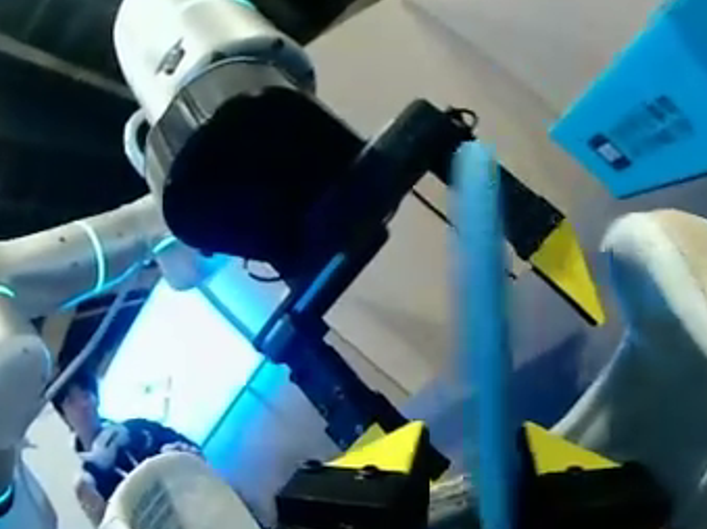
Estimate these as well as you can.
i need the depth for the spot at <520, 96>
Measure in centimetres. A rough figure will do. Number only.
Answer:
167
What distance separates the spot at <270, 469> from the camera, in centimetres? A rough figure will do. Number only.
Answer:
192
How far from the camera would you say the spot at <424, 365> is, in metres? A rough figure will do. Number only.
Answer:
1.87
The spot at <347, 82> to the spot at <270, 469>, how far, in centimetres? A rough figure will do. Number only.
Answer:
174
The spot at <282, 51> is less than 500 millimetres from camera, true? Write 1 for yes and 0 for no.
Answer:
1
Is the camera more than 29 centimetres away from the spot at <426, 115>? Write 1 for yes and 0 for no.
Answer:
0
